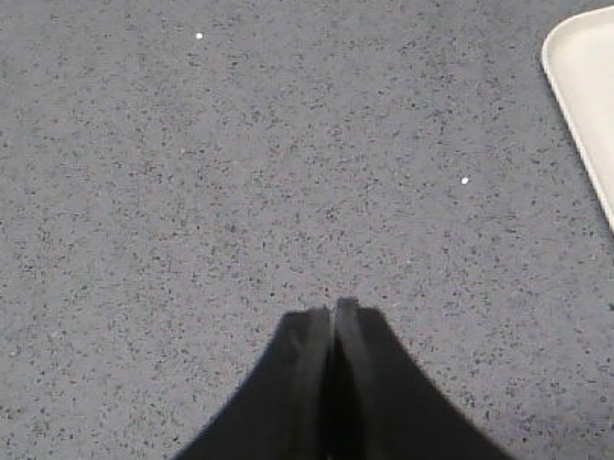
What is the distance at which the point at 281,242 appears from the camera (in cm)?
44.7

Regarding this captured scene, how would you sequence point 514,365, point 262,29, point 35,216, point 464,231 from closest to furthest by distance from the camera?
point 514,365 < point 464,231 < point 35,216 < point 262,29

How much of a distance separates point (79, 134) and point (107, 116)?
2.3cm

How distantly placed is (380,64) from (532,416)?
0.829ft

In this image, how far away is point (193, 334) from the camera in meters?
0.429

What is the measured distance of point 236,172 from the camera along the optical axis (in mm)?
483

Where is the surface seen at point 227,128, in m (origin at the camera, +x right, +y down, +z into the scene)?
(-0.054, -0.069, 0.504)

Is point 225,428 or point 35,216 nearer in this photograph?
point 225,428

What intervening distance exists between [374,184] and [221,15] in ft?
0.674

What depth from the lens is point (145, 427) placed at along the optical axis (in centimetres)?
40.8

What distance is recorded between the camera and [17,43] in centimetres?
60.4

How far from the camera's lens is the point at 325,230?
1.458ft

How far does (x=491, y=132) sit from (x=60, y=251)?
0.282 metres

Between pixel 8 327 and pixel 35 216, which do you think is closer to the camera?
pixel 8 327

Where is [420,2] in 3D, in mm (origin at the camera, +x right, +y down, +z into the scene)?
(81, -163, 523)

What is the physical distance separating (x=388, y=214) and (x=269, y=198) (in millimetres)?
77

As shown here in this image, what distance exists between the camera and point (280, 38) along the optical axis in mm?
537

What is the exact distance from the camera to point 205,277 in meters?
0.447

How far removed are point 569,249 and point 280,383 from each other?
0.338 metres

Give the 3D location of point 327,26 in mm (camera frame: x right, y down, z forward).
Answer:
(15, -147, 532)

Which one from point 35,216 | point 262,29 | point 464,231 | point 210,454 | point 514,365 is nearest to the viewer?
point 210,454

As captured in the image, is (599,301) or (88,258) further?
(88,258)

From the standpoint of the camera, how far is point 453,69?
484 mm
